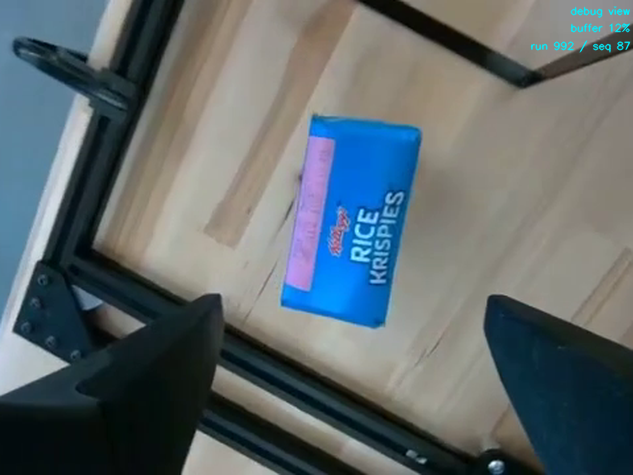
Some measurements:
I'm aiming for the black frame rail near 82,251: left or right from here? left
